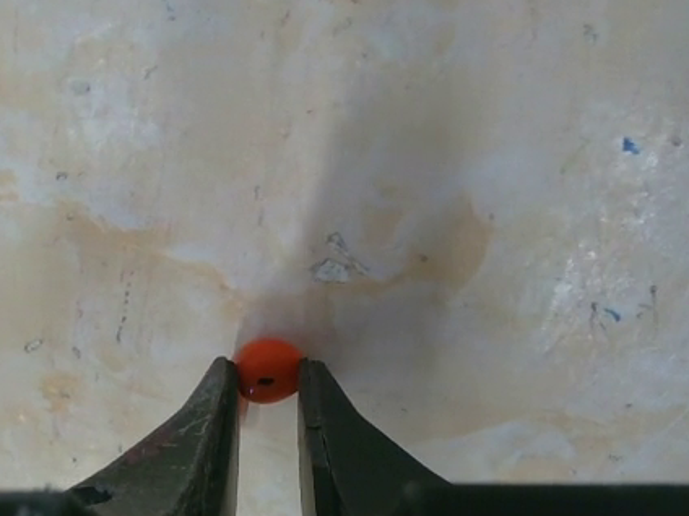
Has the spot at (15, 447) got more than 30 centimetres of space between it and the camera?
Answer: No
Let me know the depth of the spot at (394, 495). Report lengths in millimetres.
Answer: Roughly 73 millimetres.
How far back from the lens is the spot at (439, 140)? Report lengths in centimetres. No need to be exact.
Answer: That's 13 centimetres.
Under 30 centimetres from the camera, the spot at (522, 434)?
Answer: Yes
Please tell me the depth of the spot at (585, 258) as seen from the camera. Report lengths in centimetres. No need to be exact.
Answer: Around 13 centimetres.
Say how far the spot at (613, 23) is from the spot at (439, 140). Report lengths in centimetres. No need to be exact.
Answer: Estimated: 4 centimetres.
